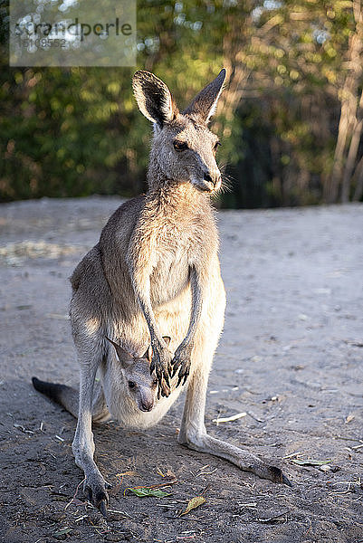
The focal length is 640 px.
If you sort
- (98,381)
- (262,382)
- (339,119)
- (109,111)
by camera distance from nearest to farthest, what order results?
(98,381) → (262,382) → (109,111) → (339,119)

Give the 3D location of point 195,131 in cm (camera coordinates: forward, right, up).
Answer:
(224, 5, 49)

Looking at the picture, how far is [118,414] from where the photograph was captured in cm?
233

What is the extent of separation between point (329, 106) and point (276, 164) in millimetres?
1378

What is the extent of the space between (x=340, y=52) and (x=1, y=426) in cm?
926

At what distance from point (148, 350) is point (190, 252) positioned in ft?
1.29

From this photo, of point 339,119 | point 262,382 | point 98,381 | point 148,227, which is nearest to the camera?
point 148,227

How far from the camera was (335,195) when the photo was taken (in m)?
11.4

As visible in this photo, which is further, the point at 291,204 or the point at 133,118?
the point at 291,204

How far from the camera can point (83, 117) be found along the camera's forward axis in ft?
32.5

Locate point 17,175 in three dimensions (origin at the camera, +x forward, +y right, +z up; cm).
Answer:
(1070, -276, 162)

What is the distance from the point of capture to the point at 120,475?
7.37ft

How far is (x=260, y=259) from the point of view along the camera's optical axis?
6160 mm

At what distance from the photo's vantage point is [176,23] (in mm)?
9328

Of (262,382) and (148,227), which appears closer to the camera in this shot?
(148,227)

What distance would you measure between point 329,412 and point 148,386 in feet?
3.32

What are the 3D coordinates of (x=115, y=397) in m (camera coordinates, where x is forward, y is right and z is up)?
(2.31, -0.24, -0.46)

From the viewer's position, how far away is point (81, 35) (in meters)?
8.91

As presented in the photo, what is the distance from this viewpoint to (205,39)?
934 centimetres

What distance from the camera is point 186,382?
248 cm

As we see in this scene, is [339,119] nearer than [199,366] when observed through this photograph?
No

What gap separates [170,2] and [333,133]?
408 centimetres

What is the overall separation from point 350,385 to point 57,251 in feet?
13.3
